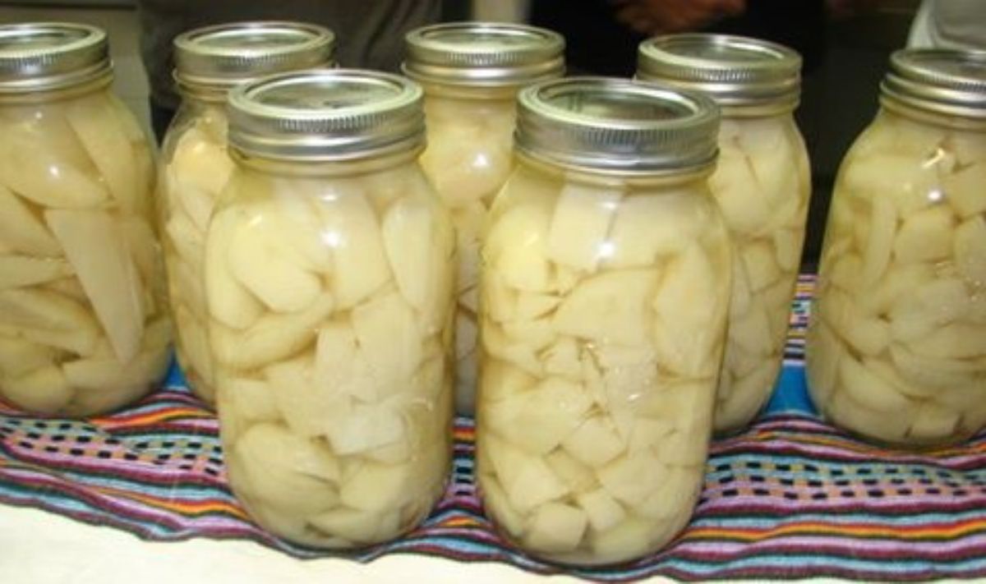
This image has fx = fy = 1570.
The real-world distance between the white potato chunk located at (104, 273) and the point at (202, 453) is approximately 0.09 meters.
In this image, the depth of the silver metal lid located at (616, 124) is roughly 0.56 meters.
From where the picture was taken, the canning jar located at (602, 319) is about 0.57 meters away.
The range from the camera to the white potato chunk located at (104, 273) is 0.67 meters.
The z-distance from the camera to the point at (235, 307) is 0.59 meters.
Measured from the camera, the point at (202, 453) is 0.67 meters away.
The distance from the camera to the point at (11, 192) is 0.64 meters.
The distance between the lens and the point at (888, 410) is 0.68 meters.
